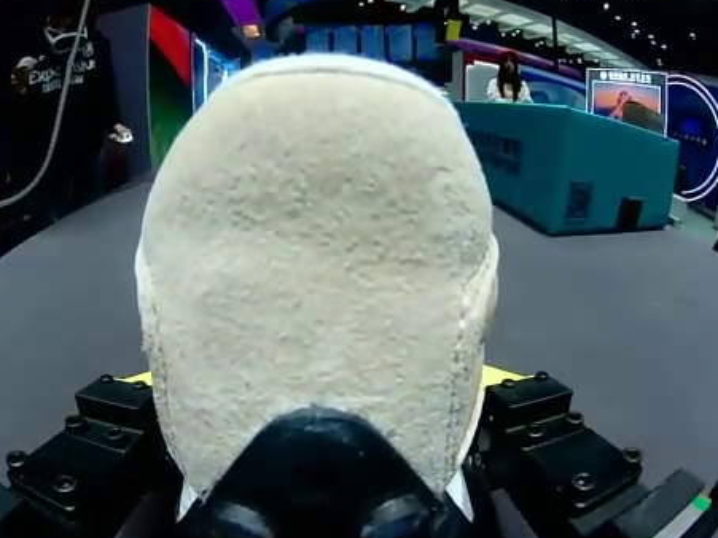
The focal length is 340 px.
Looking at the spot at 470,390 and the spot at 349,34, what sits nearer the lens is the spot at 470,390.
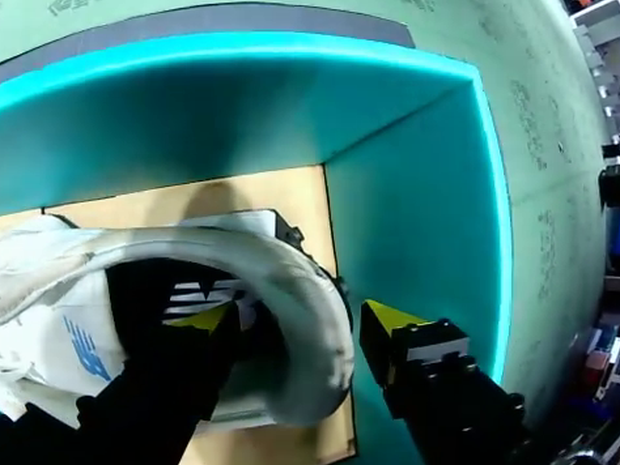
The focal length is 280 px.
Looking at the spot at 368,220 and the spot at 468,22, what sits nearer the lens is the spot at 368,220.
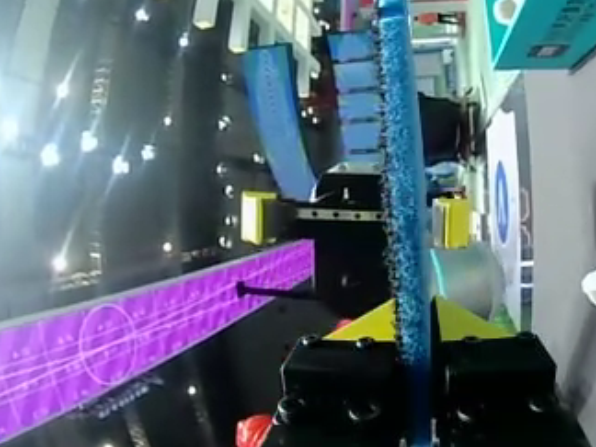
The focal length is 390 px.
Looking at the spot at 229,243 and the spot at 149,409, what sits nearer the lens is the spot at 149,409.
